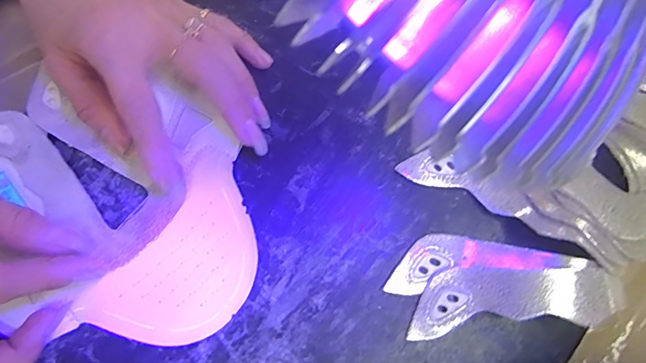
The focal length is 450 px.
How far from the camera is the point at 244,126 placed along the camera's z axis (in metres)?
0.225

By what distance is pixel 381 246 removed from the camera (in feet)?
0.769

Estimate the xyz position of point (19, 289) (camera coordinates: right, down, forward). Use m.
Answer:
(-0.132, 0.047, 0.197)

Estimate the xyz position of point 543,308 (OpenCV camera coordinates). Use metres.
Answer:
(0.099, 0.057, 0.204)

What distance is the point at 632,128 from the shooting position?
0.727 feet

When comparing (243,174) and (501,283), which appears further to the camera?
(243,174)

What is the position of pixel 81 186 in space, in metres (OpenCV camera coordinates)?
(-0.129, 0.003, 0.242)

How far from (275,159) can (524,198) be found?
5.12 inches

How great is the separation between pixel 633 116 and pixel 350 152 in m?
0.141

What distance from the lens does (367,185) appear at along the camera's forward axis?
0.797ft

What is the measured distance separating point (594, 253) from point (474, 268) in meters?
0.052

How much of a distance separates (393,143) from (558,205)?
87 mm

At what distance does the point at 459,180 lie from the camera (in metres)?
0.238

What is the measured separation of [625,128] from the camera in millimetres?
223

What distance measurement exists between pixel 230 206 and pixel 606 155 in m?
0.190

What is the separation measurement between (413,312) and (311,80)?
5.43 inches

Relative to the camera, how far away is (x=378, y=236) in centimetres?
23.6

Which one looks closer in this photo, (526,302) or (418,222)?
(526,302)

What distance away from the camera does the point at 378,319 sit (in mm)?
225

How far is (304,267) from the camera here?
23.3 cm

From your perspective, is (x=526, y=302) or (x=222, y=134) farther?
(x=222, y=134)
